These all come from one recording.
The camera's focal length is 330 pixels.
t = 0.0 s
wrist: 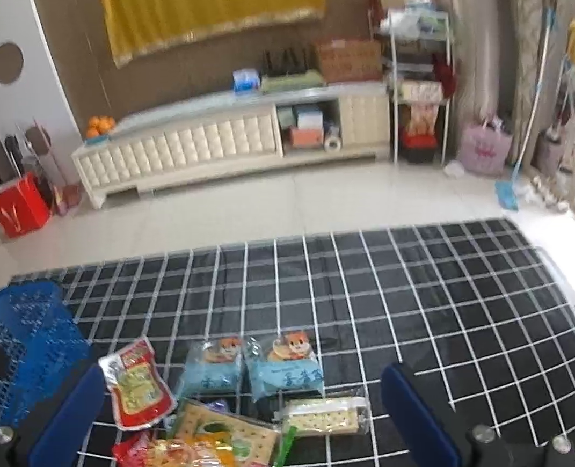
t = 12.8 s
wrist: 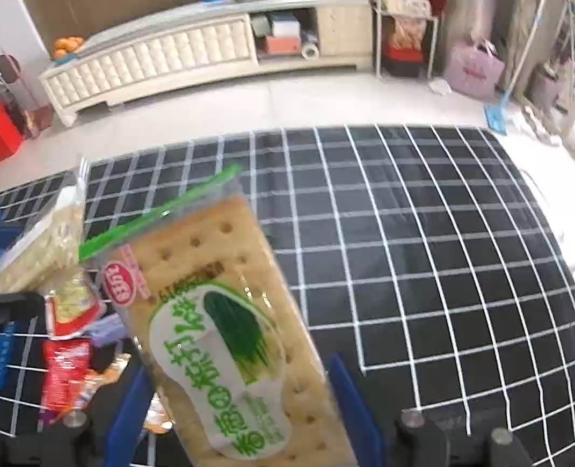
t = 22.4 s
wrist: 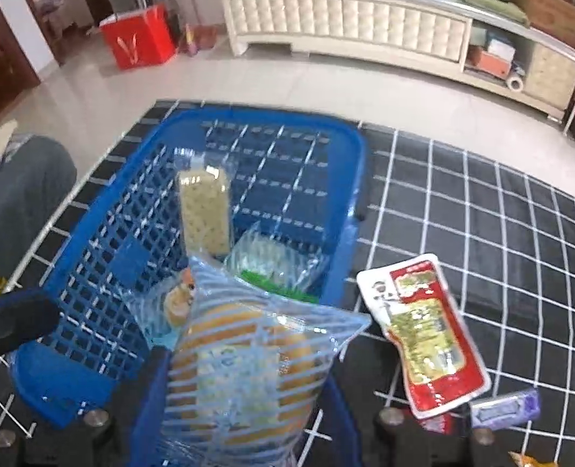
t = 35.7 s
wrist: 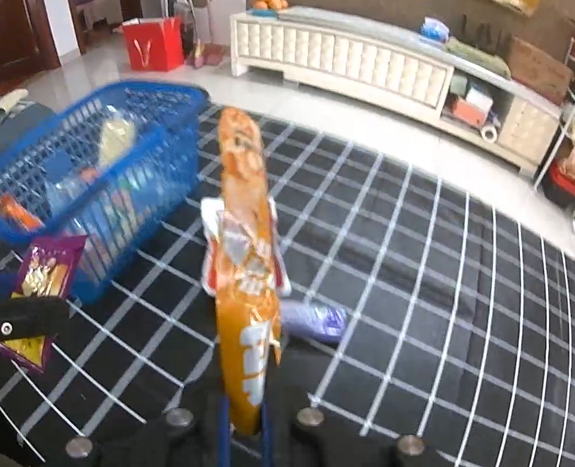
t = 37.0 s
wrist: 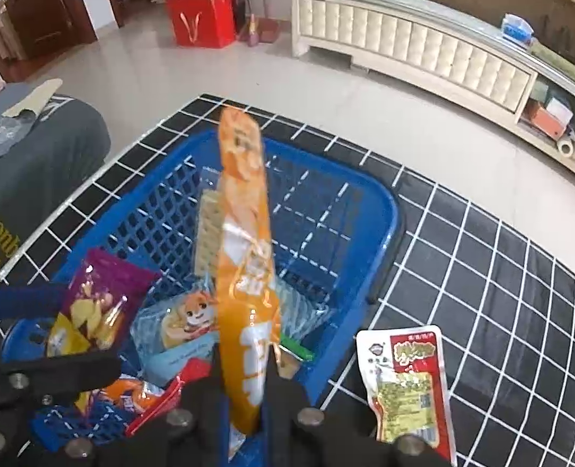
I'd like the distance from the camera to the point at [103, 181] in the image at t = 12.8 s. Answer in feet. 1.6 feet
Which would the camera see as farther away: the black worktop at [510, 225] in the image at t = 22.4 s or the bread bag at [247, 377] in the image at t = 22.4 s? the black worktop
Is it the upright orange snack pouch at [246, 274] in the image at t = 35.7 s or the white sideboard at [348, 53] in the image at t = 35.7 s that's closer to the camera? the upright orange snack pouch
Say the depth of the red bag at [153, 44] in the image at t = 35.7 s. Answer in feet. 5.5 feet
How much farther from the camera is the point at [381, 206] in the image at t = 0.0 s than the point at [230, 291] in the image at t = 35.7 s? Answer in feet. 4.3 feet
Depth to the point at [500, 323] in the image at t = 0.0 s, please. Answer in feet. 1.3 feet
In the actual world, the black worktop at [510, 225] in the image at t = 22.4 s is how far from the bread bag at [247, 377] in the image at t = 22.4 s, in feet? 1.2 feet
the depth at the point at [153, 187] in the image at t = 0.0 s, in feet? 5.6 feet
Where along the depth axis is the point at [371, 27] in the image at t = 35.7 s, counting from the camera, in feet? 4.3 feet
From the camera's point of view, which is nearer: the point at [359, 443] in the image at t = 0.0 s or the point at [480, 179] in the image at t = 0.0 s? the point at [359, 443] in the image at t = 0.0 s
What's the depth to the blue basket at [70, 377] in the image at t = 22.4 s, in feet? 0.6 feet
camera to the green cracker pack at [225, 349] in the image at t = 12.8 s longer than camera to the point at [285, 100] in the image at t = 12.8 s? no
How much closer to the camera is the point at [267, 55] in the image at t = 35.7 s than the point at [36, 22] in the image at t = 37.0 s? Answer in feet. 1.2 feet
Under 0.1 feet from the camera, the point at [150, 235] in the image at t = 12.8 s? no
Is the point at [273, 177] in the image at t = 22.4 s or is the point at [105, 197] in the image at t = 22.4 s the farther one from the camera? the point at [273, 177] in the image at t = 22.4 s
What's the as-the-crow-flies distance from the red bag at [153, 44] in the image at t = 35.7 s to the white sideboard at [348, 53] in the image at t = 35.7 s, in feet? 3.8 feet
